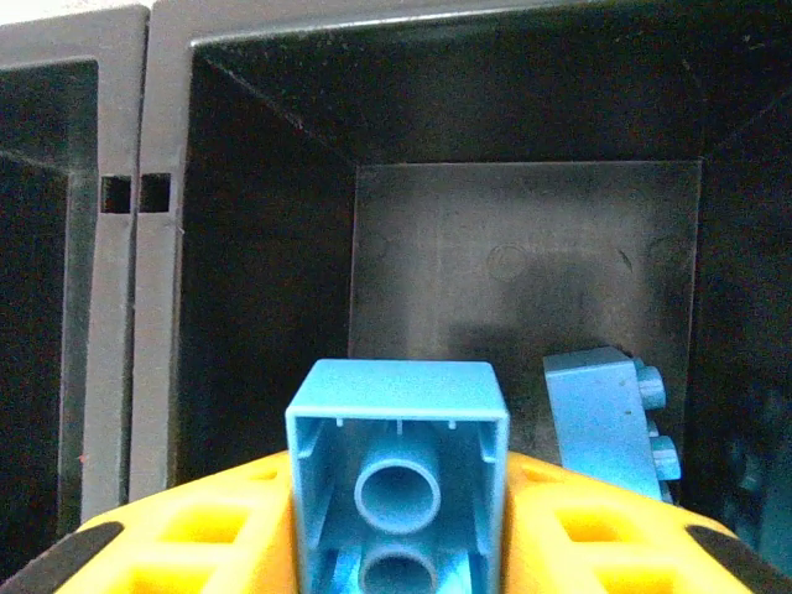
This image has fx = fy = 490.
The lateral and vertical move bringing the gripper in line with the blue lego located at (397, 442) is 0.1cm left and 1.8cm up.
